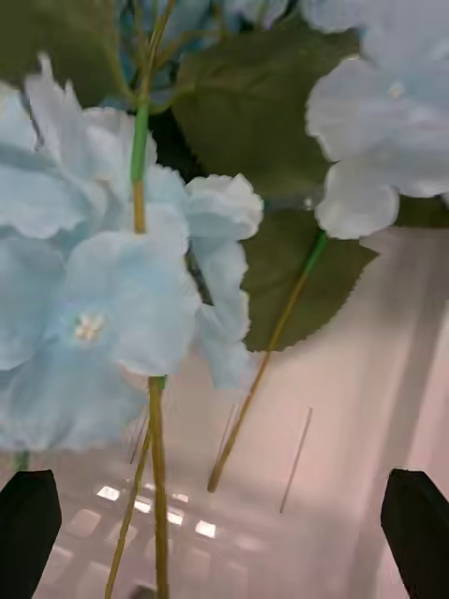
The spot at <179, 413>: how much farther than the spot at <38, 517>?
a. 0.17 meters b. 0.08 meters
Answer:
a. 0.17 meters
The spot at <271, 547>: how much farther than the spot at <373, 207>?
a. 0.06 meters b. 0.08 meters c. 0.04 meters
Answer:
b. 0.08 meters
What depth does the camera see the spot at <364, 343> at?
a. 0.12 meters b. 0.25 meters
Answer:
b. 0.25 meters
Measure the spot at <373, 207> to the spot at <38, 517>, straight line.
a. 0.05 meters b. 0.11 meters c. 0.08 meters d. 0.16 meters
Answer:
d. 0.16 meters
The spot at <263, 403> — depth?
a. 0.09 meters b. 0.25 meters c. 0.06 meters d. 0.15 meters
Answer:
b. 0.25 meters
